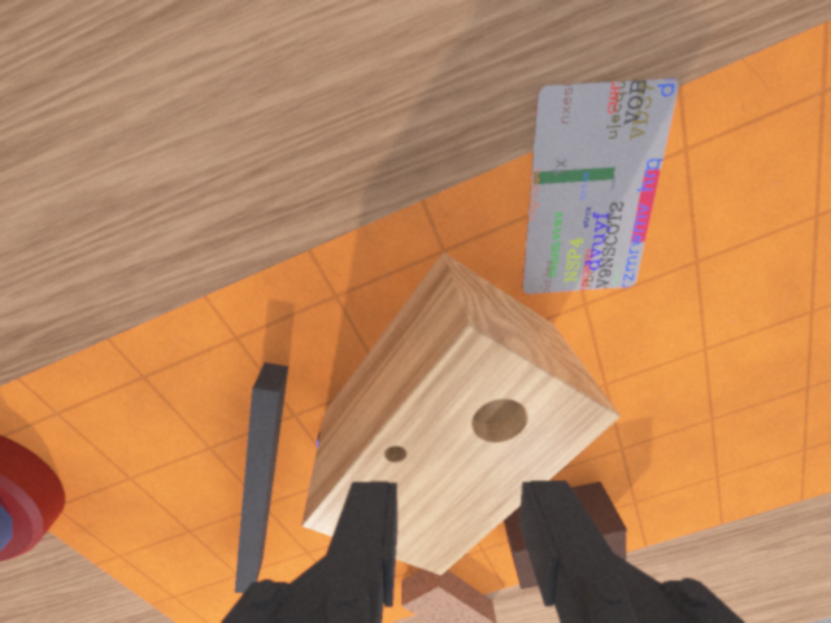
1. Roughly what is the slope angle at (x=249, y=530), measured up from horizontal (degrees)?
Approximately 0 degrees
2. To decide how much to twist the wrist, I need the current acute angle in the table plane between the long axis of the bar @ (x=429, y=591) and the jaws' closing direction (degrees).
Approximately 51 degrees
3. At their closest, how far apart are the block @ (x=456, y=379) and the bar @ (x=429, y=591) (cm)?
Approximately 10.0cm
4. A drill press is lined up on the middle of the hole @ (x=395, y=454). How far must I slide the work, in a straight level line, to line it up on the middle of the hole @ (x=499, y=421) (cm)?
Approximately 3.9cm
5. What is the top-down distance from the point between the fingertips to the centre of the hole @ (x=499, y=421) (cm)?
Approximately 2.1cm
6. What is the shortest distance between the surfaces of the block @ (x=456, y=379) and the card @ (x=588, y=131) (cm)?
Approximately 0.5cm
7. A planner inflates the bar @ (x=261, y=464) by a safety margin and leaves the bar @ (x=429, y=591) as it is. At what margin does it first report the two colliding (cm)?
Approximately 9.8cm
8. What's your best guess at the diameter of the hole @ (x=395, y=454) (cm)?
Approximately 0.8cm
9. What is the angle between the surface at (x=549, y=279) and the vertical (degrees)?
Approximately 90 degrees
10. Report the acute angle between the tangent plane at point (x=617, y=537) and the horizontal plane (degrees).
Approximately 2 degrees
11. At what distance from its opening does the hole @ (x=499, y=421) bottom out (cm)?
Approximately 1.0cm
